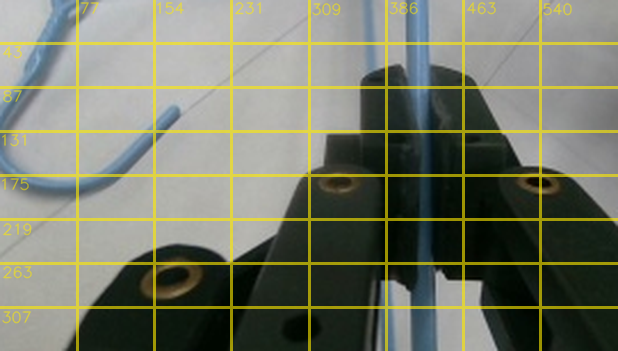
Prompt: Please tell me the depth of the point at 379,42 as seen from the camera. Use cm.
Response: 24.9 centimeters

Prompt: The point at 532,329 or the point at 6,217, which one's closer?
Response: the point at 532,329

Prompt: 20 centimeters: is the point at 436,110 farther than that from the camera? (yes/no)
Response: no

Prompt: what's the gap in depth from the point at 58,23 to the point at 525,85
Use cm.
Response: 3.6 centimeters

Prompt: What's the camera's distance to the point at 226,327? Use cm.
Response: 6.6 centimeters

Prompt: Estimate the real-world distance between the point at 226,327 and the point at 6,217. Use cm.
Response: 14.8 centimeters

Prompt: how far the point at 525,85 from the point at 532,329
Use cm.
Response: 21.2 centimeters

